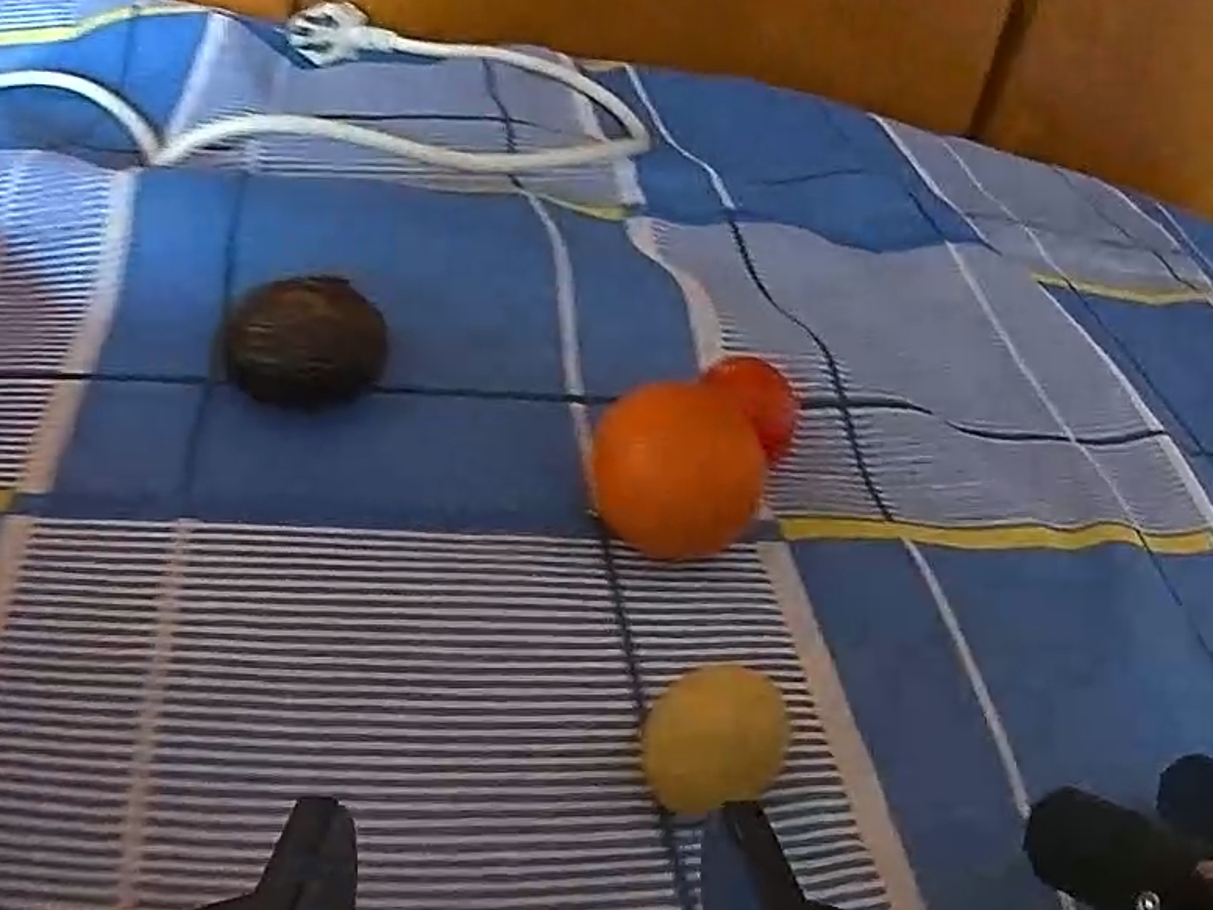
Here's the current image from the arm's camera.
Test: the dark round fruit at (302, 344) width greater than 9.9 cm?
No.

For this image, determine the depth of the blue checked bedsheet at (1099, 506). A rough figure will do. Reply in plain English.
The camera sees the blue checked bedsheet at a depth of 26 cm.

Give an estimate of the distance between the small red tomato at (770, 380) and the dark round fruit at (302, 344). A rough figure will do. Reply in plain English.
The small red tomato at (770, 380) and the dark round fruit at (302, 344) sit about 12 cm from each other.

